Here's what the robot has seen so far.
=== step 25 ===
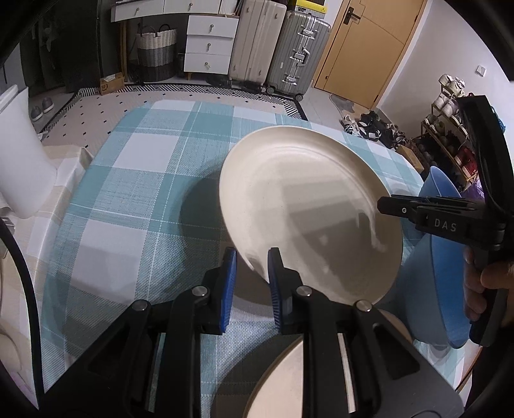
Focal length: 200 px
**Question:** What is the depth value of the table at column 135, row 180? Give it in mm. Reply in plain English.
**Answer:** Its depth is about 217 millimeters.

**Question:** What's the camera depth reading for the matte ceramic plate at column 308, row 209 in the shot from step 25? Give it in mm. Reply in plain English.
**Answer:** Around 192 millimeters.

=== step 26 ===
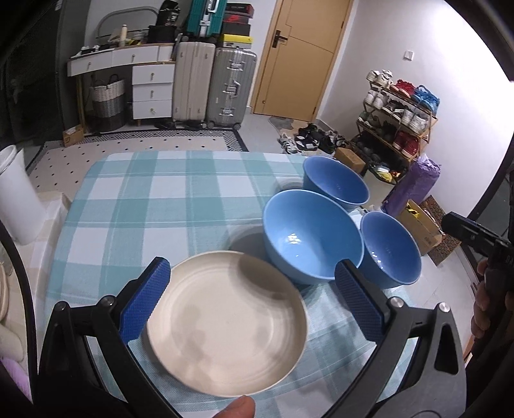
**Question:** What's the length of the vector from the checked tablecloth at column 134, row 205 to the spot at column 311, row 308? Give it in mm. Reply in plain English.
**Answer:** It's about 411 millimeters.

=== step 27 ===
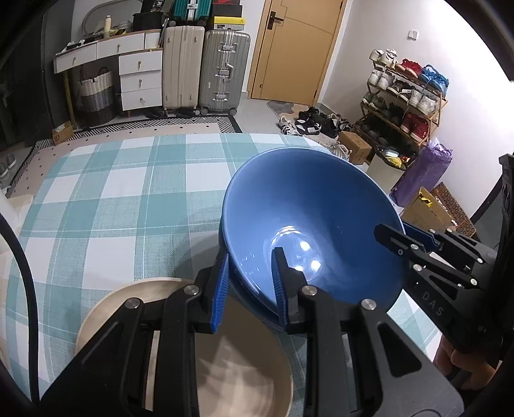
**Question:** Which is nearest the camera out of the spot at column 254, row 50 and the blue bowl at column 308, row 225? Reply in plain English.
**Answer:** Going with the blue bowl at column 308, row 225.

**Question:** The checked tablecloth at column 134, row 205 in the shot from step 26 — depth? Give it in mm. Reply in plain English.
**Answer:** The camera is 378 millimeters from the checked tablecloth at column 134, row 205 in the shot from step 26.

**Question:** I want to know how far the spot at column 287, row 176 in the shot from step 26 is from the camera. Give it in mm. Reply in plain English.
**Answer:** The depth is 589 millimeters.

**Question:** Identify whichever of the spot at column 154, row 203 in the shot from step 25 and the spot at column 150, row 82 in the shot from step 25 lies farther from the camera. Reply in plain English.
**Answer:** The spot at column 150, row 82 in the shot from step 25 is the more distant one.

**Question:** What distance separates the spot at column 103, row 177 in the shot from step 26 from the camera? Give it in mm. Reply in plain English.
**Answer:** I'd estimate 413 millimeters.

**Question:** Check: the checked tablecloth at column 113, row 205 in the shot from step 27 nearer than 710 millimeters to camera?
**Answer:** yes

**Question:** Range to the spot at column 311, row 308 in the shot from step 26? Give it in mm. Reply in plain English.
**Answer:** 299 millimeters, roughly.

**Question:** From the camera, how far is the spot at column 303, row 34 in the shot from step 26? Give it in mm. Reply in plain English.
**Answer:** Looks like 1863 millimeters.

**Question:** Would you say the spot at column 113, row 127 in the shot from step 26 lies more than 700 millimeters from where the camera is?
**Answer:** yes

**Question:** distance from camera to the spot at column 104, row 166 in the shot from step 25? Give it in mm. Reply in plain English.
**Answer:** Somewhere near 218 millimeters.

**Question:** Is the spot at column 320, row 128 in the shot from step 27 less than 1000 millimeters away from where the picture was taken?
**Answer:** no

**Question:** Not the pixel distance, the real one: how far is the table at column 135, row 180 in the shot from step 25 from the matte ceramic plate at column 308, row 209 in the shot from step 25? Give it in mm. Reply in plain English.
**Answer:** ~209 millimeters

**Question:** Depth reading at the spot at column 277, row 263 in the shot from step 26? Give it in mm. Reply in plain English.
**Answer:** The camera is 285 millimeters from the spot at column 277, row 263 in the shot from step 26.

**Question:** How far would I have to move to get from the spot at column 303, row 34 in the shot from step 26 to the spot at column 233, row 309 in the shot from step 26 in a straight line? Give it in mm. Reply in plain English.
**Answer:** Roughly 2956 millimeters in a straight line.

